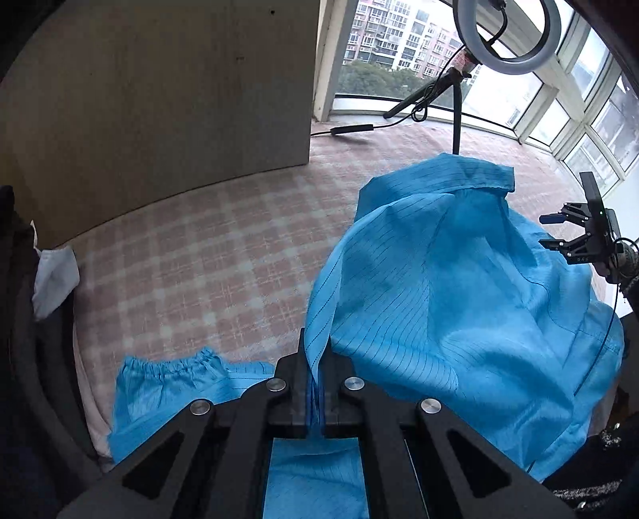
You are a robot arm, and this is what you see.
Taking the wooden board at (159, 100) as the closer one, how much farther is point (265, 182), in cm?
10.9

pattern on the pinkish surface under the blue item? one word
checked

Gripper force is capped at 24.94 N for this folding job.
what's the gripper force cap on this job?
24.94 N

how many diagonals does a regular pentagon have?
A regular pentagon has five diagonals.

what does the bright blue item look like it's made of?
thin, shiny fabric

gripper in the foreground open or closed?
closed or nearly closed

